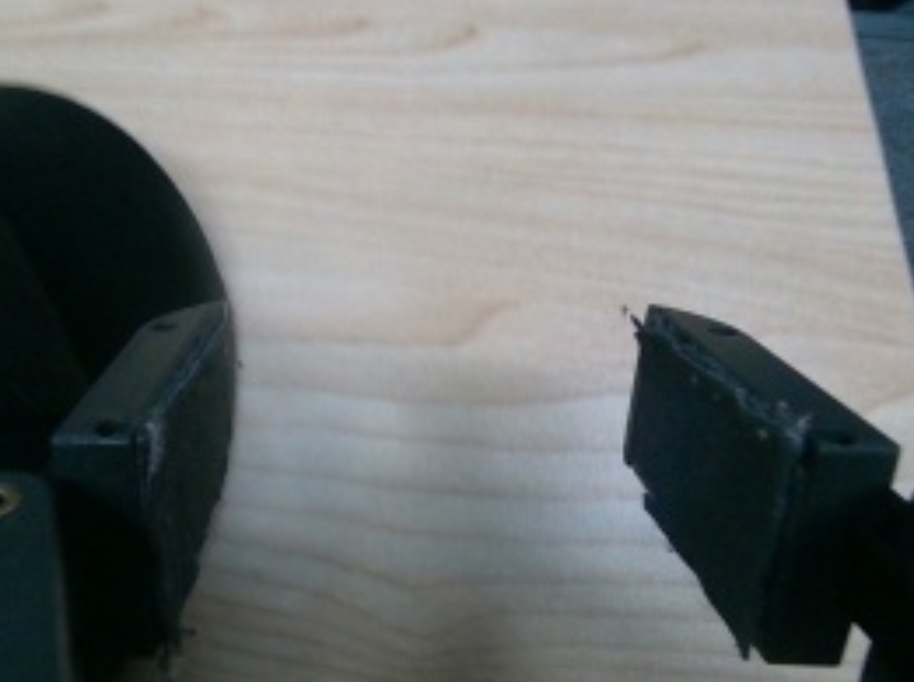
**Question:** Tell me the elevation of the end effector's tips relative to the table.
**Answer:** 5.3 centimeters

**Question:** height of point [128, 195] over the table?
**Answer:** 1.5 centimeters

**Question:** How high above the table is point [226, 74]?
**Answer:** 0.0 centimeters

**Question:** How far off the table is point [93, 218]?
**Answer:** 1.7 centimeters

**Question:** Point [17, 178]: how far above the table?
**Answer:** 2.3 centimeters

